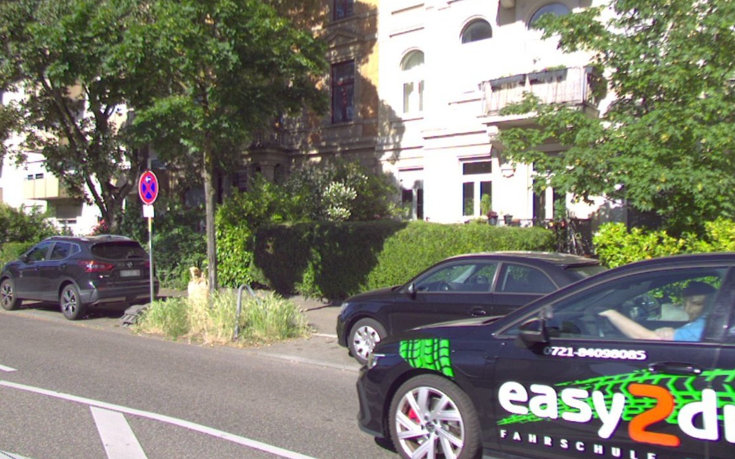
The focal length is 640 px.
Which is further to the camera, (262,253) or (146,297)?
(262,253)

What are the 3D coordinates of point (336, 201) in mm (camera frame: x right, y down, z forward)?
(-907, -779, 18370)

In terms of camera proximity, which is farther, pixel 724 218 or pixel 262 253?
pixel 262 253

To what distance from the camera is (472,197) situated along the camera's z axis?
2128cm

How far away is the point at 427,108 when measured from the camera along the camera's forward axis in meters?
21.9

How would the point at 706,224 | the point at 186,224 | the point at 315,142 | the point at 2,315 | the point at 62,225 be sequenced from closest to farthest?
the point at 706,224 → the point at 2,315 → the point at 186,224 → the point at 315,142 → the point at 62,225

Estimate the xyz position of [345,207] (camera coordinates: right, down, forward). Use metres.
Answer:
(-0.67, -0.63, 19.15)

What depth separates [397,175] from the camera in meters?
22.6

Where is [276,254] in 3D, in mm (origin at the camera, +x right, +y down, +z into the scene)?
(-2159, 579, 15067)

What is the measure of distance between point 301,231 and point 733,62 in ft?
29.1

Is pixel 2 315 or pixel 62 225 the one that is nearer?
pixel 2 315

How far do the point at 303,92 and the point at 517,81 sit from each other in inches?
309

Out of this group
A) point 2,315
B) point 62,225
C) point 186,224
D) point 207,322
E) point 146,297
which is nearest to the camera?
point 207,322

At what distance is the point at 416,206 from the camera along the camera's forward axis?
22.3 metres

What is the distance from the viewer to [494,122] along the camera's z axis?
17.4 meters

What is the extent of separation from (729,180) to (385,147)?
12729 millimetres

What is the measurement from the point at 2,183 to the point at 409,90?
31.4 meters

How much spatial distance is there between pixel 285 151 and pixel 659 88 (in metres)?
14.6

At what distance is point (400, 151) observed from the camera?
22.4 meters

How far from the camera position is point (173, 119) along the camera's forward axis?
1191 cm

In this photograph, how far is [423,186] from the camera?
2211 centimetres

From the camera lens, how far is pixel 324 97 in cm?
1124

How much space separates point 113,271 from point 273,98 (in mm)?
4665
